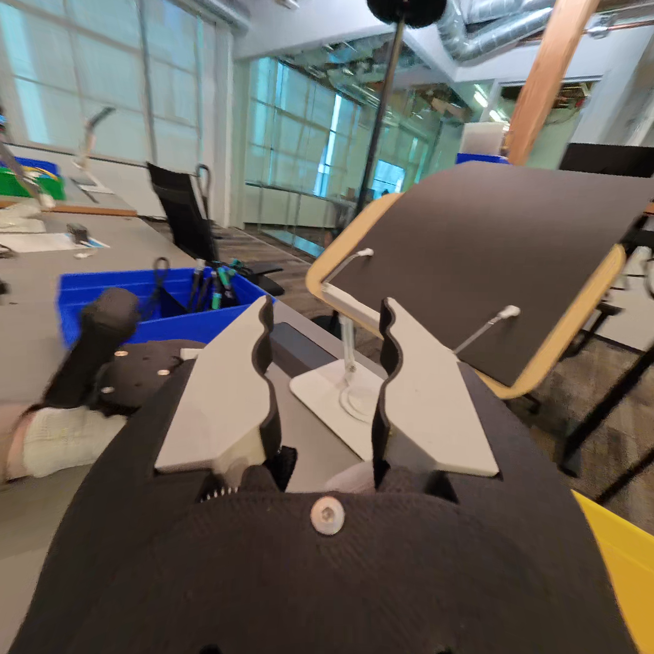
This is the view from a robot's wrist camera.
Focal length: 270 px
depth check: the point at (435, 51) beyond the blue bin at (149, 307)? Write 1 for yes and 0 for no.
1

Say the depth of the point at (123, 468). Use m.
0.060 m

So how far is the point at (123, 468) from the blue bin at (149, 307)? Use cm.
53.5 cm

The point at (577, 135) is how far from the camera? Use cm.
268.5 cm

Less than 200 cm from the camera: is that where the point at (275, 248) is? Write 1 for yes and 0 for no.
0

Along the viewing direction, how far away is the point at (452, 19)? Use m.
2.424 m

